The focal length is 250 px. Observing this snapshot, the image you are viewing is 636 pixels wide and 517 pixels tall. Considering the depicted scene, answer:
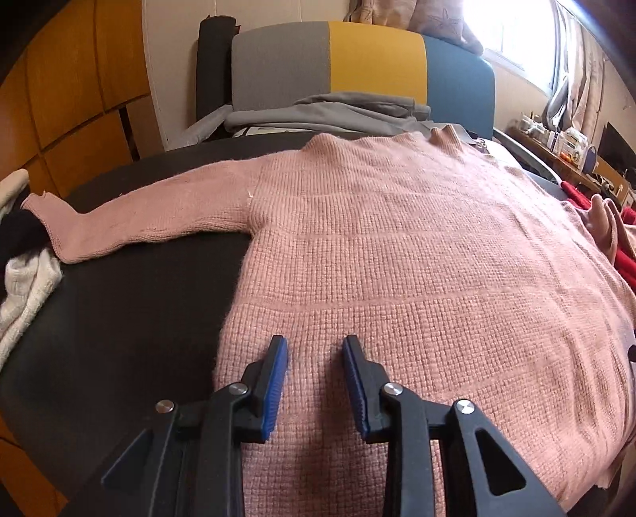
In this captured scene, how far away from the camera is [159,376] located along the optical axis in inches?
4.50

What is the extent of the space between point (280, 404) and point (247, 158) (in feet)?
1.05

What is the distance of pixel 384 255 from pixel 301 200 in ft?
0.31

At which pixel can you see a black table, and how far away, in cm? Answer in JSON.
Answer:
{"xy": [131, 302], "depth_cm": 15.0}

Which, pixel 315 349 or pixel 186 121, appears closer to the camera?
pixel 315 349

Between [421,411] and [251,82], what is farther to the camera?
[251,82]

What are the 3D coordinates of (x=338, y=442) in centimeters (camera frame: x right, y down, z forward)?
(1.1, 7.5, 9.2)

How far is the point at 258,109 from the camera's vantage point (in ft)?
2.46

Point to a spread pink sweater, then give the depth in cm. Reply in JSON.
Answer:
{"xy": [397, 254], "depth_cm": 16.5}

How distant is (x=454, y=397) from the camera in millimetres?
100

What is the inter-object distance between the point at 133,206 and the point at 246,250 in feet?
0.62

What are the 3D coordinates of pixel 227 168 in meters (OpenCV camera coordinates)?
(-0.105, -0.131, 0.264)

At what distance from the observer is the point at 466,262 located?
0.519ft

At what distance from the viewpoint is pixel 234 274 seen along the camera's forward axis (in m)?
0.17

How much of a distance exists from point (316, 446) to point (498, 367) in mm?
110

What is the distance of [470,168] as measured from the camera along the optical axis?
27.5 centimetres

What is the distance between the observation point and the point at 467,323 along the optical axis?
0.13m

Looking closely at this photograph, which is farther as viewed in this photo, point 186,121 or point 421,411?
point 186,121

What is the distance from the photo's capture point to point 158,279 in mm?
163
